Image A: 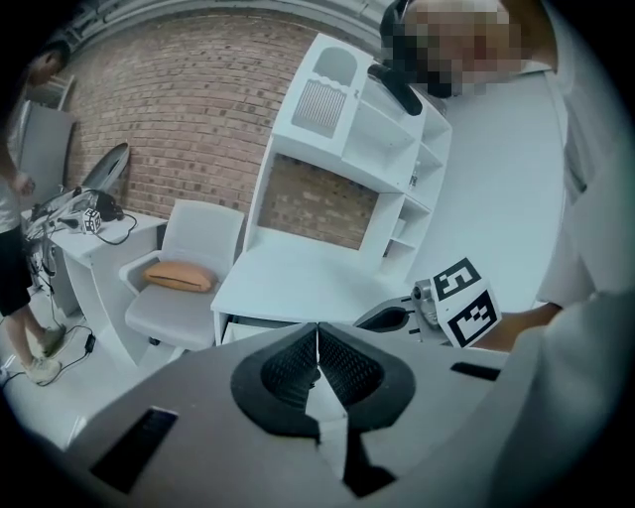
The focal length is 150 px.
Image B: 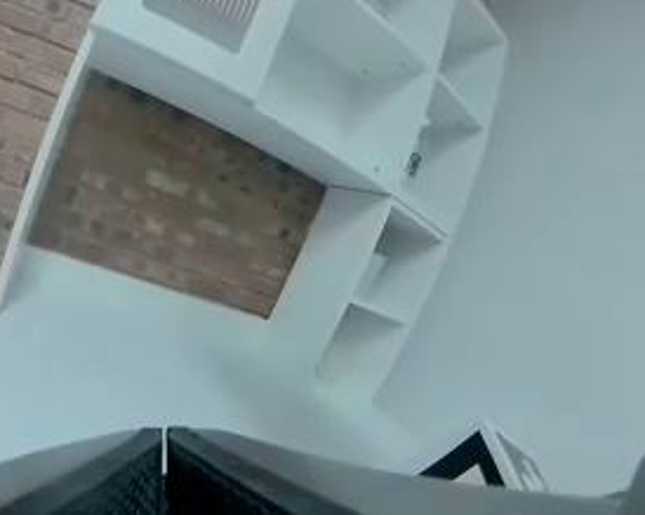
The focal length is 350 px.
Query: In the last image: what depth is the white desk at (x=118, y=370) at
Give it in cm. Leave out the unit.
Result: 48.7
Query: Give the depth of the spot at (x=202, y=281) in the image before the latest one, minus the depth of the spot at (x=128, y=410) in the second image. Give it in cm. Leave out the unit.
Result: 22.2
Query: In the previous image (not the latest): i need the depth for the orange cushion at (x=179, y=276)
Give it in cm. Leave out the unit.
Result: 59.0
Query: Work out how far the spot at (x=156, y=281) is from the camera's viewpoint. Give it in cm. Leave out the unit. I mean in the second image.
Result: 85.9
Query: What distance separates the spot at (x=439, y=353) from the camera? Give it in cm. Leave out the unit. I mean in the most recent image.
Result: 111.7
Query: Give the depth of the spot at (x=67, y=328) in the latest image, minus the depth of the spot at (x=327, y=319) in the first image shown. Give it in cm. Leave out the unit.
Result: 11.5
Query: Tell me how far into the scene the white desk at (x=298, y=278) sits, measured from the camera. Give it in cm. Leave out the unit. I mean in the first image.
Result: 55.4
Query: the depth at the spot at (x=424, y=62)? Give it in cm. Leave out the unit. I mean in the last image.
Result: 85.0
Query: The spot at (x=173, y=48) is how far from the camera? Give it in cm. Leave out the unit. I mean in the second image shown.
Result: 46.9
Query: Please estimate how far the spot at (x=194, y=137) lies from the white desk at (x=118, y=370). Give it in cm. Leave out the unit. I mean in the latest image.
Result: 59.9
